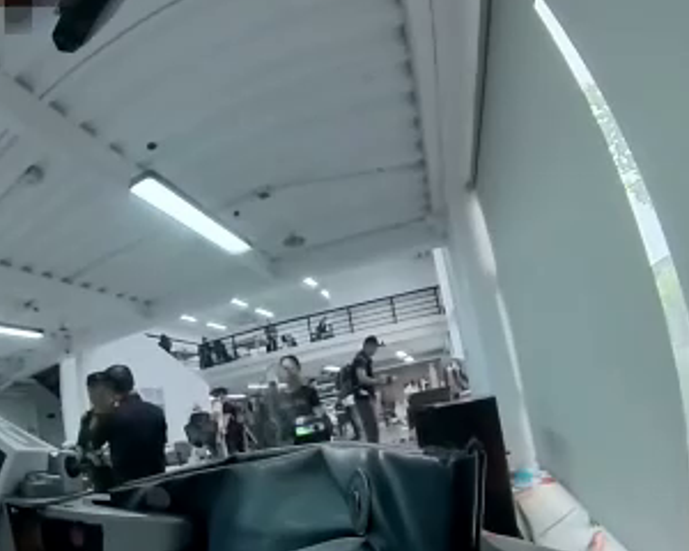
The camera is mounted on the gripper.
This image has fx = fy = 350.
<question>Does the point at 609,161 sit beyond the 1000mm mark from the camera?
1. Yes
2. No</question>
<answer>2.</answer>
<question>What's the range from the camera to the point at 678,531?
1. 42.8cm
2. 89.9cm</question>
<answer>1.</answer>
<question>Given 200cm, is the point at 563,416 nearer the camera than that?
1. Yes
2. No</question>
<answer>1.</answer>
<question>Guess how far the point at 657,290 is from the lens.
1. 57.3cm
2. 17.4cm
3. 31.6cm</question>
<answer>1.</answer>
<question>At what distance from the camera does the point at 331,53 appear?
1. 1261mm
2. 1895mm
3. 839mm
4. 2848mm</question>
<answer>2.</answer>
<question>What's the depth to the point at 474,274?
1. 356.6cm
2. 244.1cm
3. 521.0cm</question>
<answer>2.</answer>
